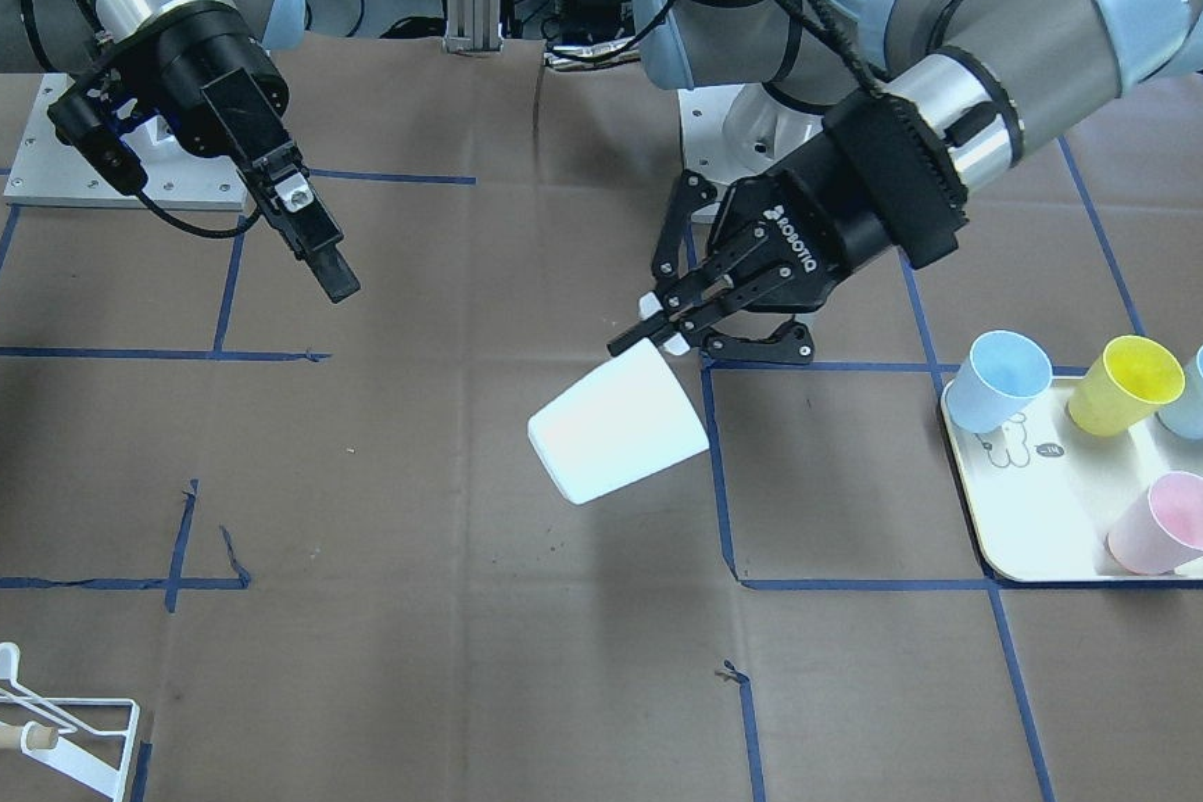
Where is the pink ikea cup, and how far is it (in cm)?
(1181, 518), 87.4 cm
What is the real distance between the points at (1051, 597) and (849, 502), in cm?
19.2
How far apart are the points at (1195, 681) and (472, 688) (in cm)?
63.0
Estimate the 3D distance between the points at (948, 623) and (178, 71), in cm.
74.8
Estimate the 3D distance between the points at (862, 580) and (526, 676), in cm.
31.7
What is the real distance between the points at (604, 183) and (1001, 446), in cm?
50.4
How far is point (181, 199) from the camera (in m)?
1.048
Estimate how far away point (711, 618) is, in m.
0.848
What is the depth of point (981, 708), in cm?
82.3
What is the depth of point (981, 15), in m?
0.515
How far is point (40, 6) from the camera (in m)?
0.665
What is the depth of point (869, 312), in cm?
103.2
